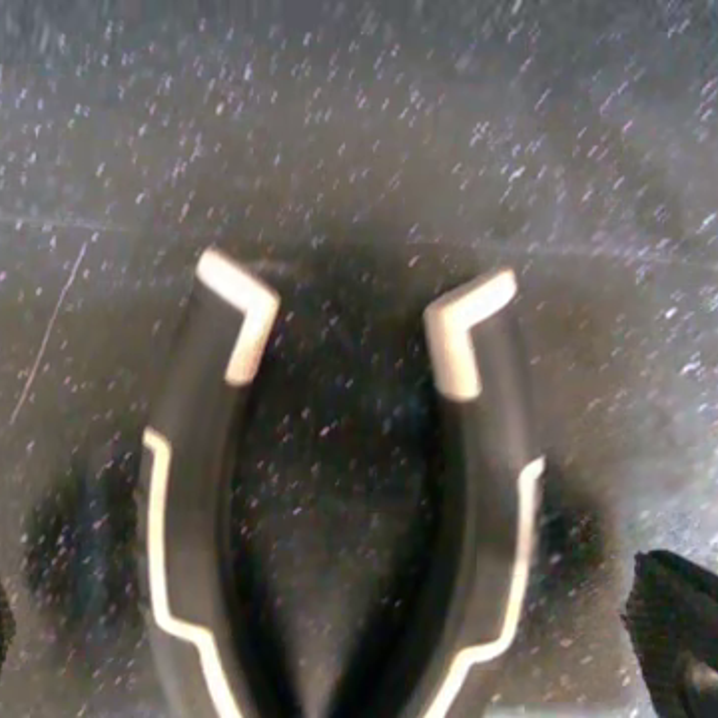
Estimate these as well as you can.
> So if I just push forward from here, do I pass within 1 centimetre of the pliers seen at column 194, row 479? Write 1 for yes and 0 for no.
0
